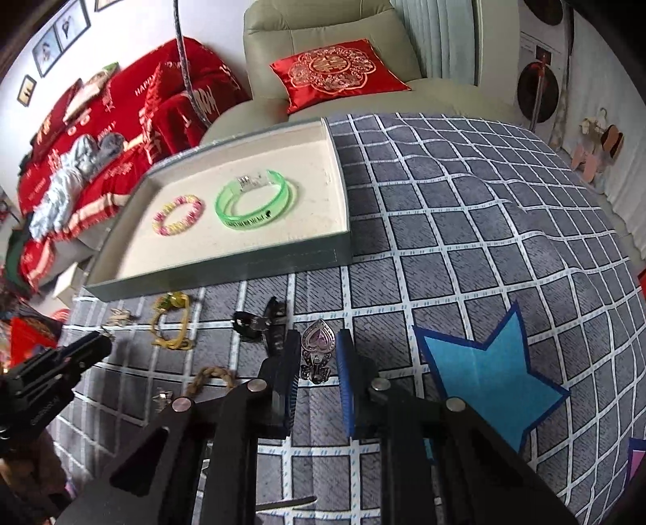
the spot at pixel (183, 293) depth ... 19 centimeters.
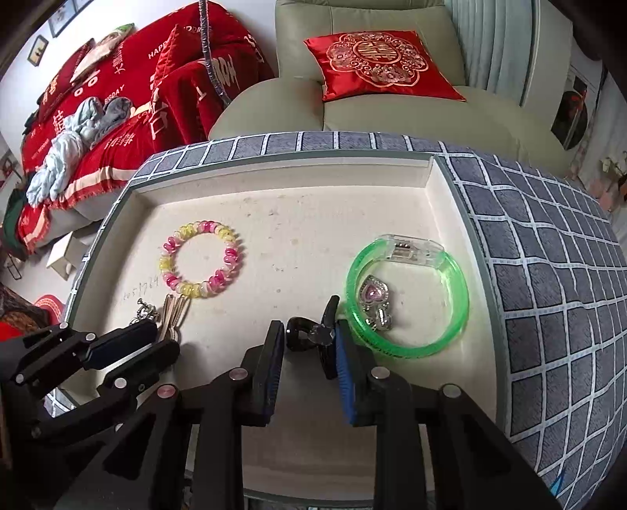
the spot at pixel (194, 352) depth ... 13 centimeters.
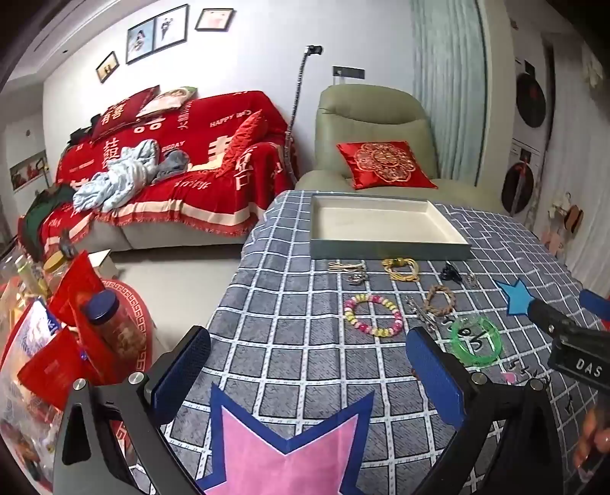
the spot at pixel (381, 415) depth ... 17 centimeters.
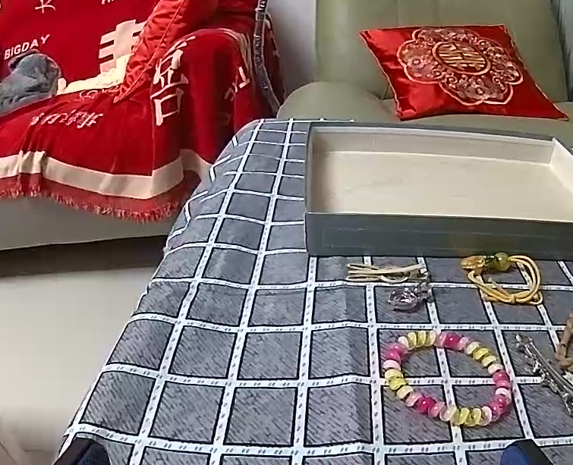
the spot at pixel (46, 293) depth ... 121 centimeters.
